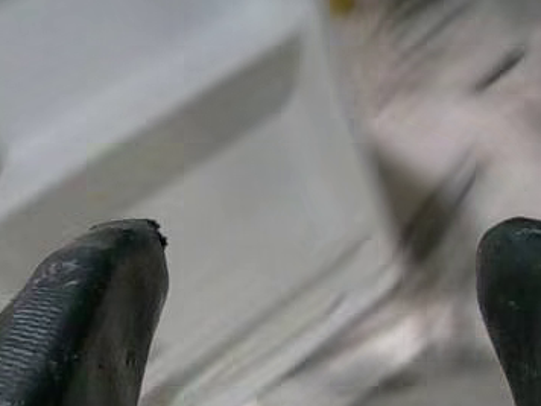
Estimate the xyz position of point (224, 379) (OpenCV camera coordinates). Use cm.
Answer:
(-4.8, 18.2, 63.2)

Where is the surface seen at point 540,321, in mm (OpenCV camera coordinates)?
(36, 16, 80)

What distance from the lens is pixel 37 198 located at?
0.476 meters

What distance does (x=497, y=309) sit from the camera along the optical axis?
94mm

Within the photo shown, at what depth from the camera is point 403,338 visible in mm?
981

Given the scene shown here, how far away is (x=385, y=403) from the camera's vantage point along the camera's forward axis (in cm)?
90.9

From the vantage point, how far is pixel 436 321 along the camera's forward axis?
98.3 centimetres

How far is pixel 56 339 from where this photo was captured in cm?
6.2

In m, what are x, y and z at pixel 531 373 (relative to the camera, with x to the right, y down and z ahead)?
(0.036, 0.023, 0.082)

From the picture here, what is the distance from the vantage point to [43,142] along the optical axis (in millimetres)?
503

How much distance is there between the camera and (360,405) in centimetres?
92.2

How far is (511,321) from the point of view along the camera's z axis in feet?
0.294
